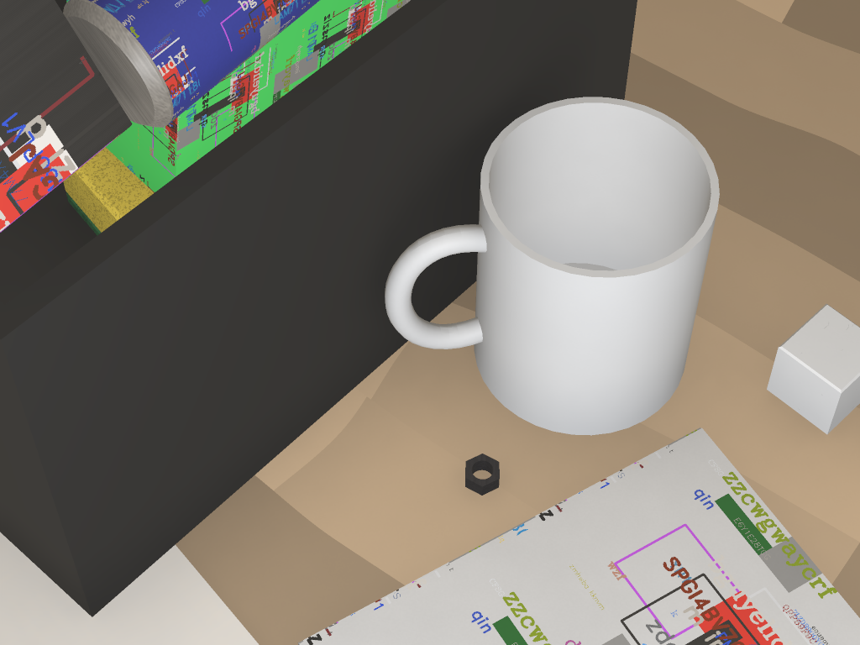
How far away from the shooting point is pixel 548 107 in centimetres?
65.0

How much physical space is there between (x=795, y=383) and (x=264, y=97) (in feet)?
0.77

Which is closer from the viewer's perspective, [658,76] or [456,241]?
[456,241]

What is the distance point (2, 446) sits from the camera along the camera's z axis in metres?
0.57

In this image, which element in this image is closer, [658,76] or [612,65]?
[612,65]

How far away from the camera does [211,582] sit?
64.4cm

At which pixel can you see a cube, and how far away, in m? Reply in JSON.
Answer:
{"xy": [820, 369], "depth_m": 0.665}

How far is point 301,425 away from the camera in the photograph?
26.55 inches

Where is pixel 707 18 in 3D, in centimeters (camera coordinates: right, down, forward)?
(12.9, -14.2, 82.0)

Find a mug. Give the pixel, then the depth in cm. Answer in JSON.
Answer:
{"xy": [588, 217], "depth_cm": 70.4}

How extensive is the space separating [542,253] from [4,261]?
222 millimetres

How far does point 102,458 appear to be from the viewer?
1.887ft

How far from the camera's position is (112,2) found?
1.911 feet

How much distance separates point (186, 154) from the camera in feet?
2.20

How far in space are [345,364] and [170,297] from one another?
0.439ft

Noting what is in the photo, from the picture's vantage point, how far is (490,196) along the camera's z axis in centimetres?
62.4

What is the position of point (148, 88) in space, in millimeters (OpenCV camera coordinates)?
(-94, -78, 587)

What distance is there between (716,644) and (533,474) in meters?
0.10
